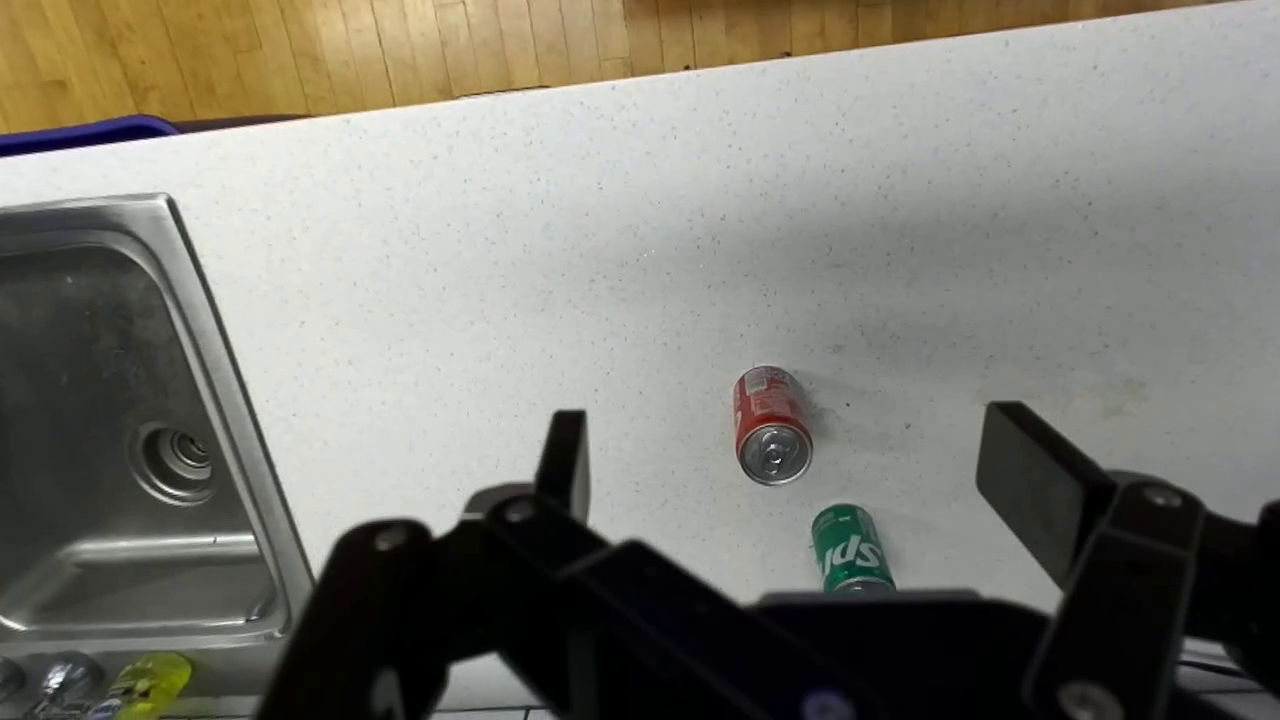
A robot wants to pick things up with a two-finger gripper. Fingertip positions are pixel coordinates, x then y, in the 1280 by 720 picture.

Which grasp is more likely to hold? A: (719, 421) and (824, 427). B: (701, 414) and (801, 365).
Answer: A

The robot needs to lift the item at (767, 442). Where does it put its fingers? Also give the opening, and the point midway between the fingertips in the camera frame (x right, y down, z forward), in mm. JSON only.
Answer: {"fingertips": [[723, 439], [821, 425]], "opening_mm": 77, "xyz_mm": [97, 63, 569]}

